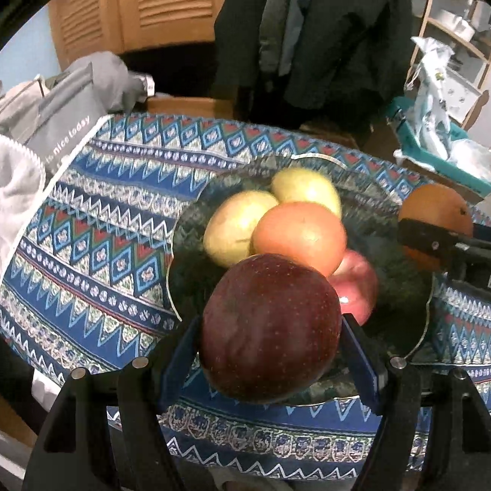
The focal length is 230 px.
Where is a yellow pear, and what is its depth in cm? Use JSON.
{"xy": [228, 232], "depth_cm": 17.9}
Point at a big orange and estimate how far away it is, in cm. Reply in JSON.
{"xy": [438, 205], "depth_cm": 12.3}
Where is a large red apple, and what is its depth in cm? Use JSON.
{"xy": [272, 314], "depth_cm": 8.3}
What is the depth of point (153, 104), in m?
0.616
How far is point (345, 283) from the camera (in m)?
0.162
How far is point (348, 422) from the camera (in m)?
0.160
